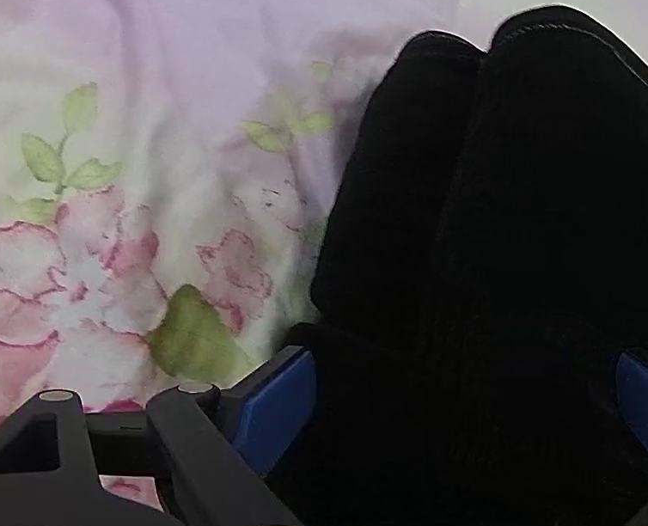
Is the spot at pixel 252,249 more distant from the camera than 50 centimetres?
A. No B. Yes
A.
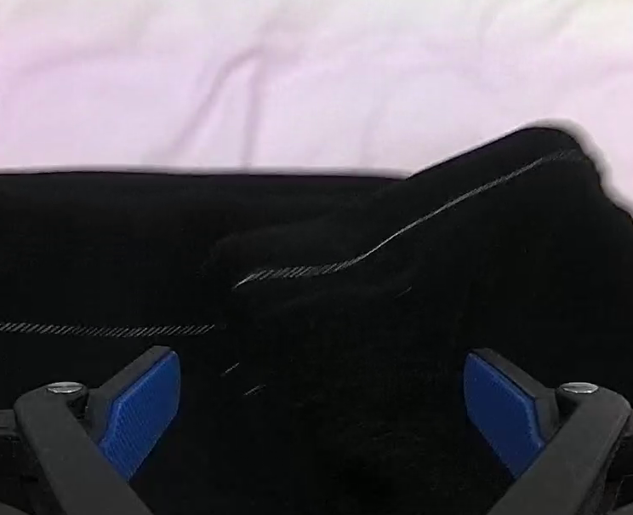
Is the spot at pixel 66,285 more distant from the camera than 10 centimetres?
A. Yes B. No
A.
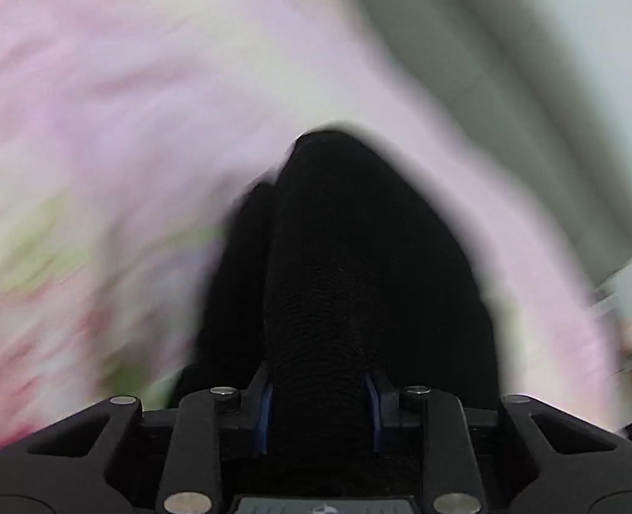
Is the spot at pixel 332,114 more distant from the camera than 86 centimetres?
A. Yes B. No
B.
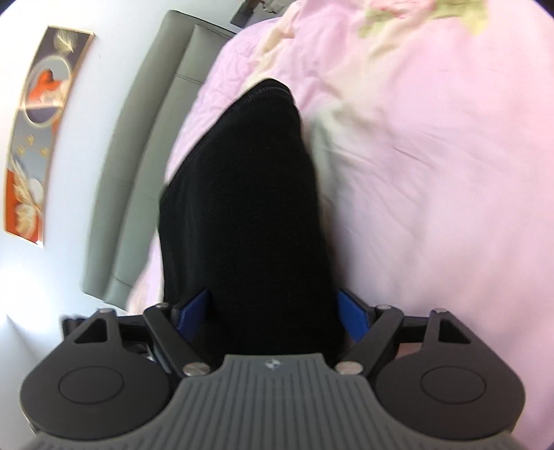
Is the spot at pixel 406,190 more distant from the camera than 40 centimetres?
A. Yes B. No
B.
